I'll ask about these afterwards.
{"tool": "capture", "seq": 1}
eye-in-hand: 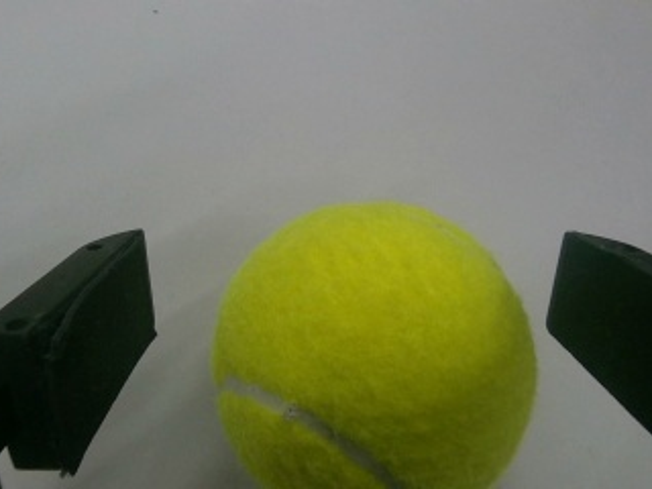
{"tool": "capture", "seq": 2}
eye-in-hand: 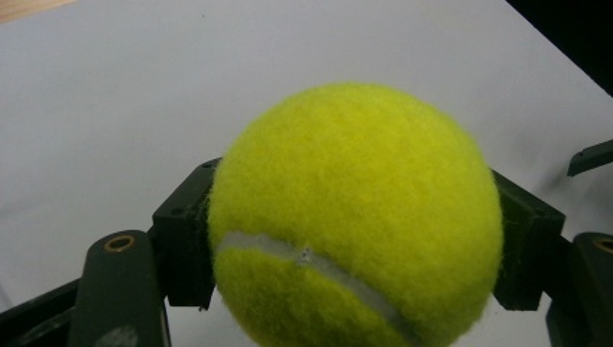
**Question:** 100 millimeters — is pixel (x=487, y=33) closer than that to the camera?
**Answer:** no

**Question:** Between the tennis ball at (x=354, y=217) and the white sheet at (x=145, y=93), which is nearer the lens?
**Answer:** tennis ball

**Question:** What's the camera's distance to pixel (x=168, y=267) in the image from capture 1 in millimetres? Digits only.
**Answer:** 131

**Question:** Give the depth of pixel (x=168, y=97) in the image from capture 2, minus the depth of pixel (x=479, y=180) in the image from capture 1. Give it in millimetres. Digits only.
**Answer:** 54

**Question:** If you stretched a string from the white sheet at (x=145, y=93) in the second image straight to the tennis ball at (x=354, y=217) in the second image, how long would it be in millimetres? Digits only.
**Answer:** 223

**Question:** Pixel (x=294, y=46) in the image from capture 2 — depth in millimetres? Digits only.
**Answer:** 278

